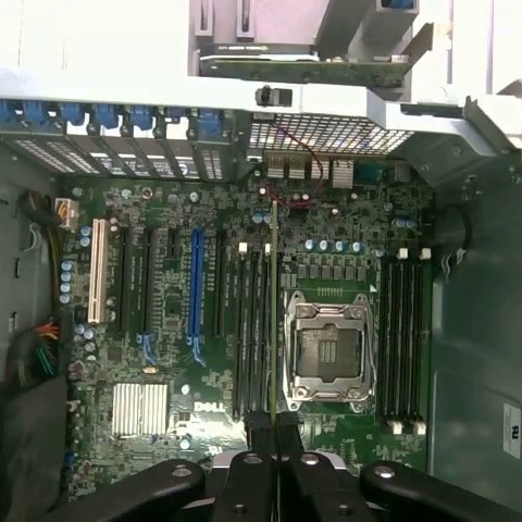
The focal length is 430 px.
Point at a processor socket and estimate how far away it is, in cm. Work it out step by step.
Location: (328, 359)
Edges: (327, 400), (329, 304)
Span in the image = sqrt((329 - 327)**2 + (400 - 304)**2) = 96 px
Actual span ~ 8.2 cm
Depth = focal length * actual span / span in the image = 430 * 8.2 / 96 = 36.7 cm
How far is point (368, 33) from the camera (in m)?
0.387
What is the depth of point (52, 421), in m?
0.314
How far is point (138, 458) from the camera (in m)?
0.362
